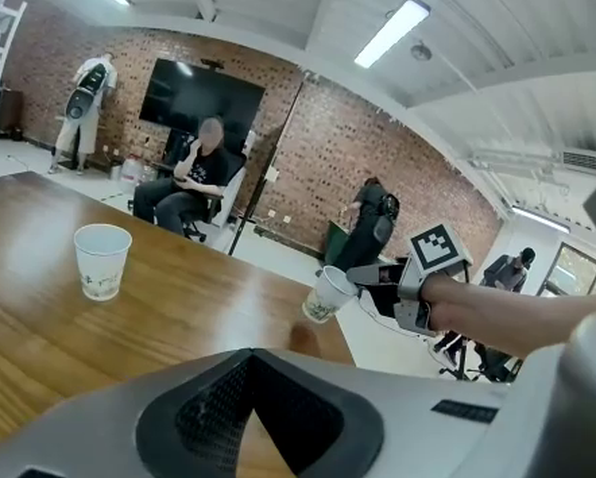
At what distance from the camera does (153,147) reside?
79.62 inches

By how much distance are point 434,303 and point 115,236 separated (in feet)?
1.502

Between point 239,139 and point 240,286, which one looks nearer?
point 240,286

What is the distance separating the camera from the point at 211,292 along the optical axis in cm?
33.9

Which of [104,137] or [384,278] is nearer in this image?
[384,278]

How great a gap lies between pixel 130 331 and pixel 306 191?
2.921 meters

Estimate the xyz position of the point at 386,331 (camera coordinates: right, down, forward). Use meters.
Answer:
(1.063, 1.058, 2.260)

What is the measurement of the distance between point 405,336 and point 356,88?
3387mm

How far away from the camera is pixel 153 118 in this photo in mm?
1592

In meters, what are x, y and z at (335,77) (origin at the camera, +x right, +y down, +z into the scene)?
(0.620, -2.261, 2.516)

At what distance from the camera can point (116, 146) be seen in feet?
7.094

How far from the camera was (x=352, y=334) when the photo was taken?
1878 mm

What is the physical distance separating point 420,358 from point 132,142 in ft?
14.400

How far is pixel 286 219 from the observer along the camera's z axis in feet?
10.025

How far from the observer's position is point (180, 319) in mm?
251

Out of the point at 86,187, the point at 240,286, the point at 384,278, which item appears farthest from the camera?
the point at 86,187

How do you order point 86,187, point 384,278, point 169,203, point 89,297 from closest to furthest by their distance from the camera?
1. point 89,297
2. point 384,278
3. point 169,203
4. point 86,187

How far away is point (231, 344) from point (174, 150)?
236.9cm

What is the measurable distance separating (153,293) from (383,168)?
3.426 m

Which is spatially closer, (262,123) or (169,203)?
(169,203)

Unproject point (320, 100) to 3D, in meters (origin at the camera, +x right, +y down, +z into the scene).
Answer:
(0.379, -1.917, 2.591)

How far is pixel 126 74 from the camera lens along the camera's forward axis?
1854mm

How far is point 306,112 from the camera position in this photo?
2.616m
